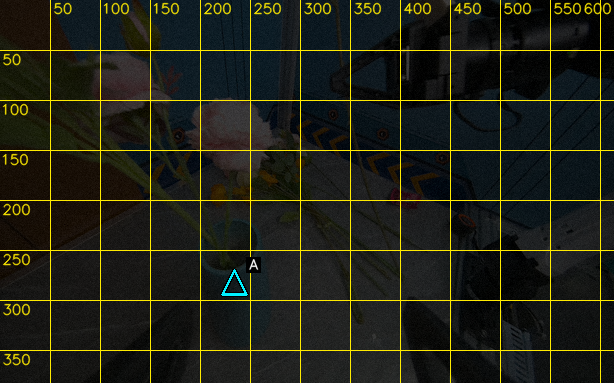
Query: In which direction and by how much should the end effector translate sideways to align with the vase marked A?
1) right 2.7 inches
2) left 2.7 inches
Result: 2
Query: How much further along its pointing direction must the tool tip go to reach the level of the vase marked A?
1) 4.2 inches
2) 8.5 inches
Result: 1
